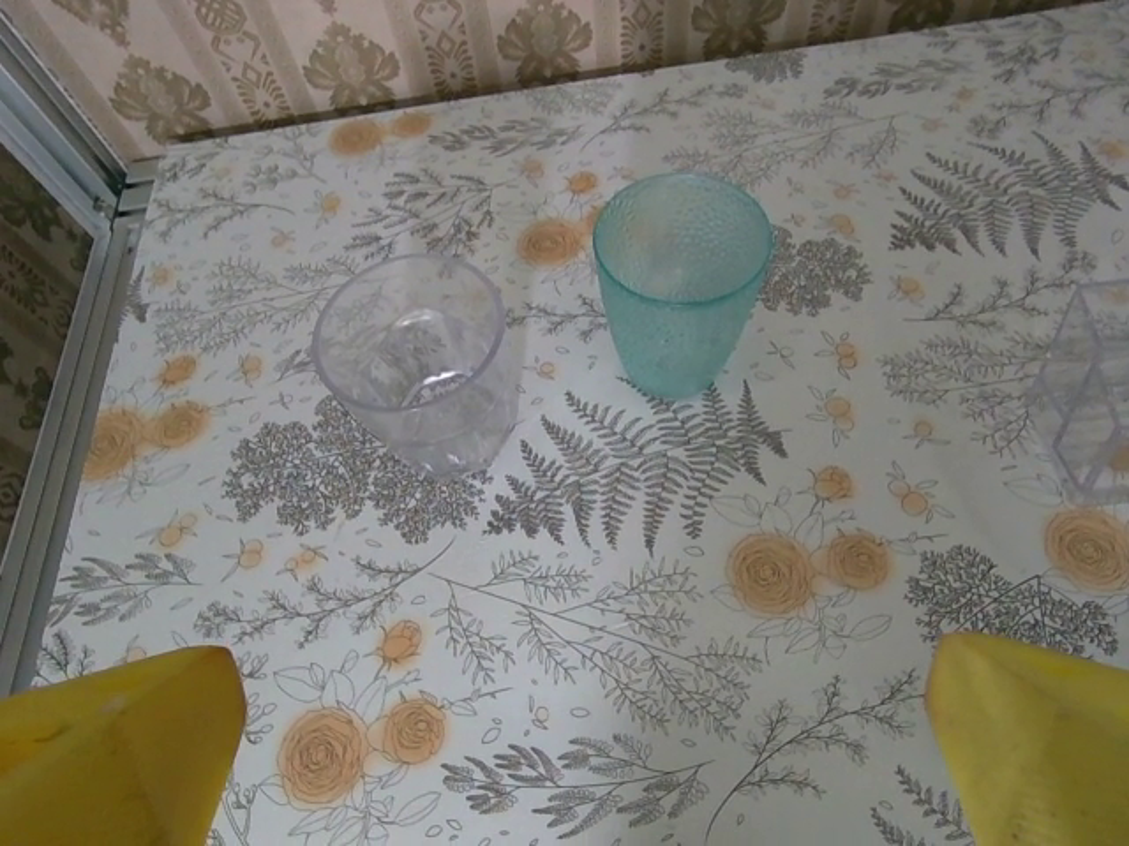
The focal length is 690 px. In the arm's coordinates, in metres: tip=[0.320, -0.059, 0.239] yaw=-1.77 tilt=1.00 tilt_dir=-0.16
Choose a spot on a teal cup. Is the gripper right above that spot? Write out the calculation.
Teal cup: at (681, 281)
Going straight down, the gripper lands at: (618, 786)
Error right in the image ≈ 0.044 m
Error up in the image ≈ 0.232 m
Image right, in the arm's axes = (cos(yaw), sin(yaw)) = (cos(-1.77), sin(-1.77)) = (-0.198, -0.980)
Image up, in the arm's axes = (-sin(yaw), cos(yaw)) = (0.980, -0.198)
Move = error right × image right + error up × image up = 0.044 × (-0.198, -0.980) + 0.232 × (0.980, -0.198) = (0.219, -0.089) m
Target = tip + move = (0.320, -0.059) + (0.219, -0.089) = (0.539, -0.148) m
Distance to move = √(0.219² + (-0.089)²) = 0.236 m
Lined up (within 0.02 m)? 0.236 ≥ 0.02, so no
